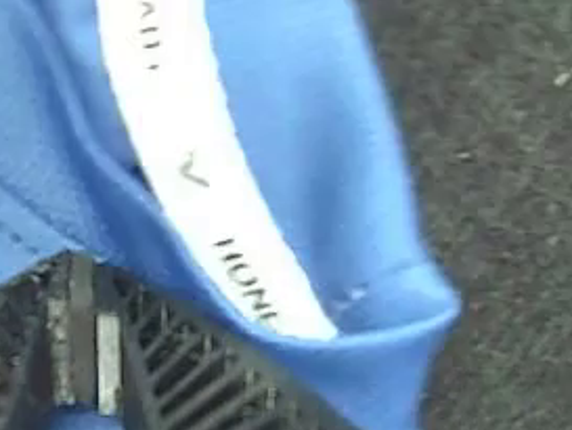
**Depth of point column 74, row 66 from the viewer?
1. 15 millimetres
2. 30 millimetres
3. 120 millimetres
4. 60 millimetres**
3.

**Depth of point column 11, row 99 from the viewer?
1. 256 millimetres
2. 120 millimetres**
2.

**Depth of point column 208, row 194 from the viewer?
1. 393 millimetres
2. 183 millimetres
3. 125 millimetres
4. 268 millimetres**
3.

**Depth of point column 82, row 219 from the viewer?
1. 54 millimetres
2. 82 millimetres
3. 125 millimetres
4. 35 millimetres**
3.

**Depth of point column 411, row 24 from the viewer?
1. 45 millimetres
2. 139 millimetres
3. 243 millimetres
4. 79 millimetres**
2.

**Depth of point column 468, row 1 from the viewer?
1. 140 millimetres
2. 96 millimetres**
1.

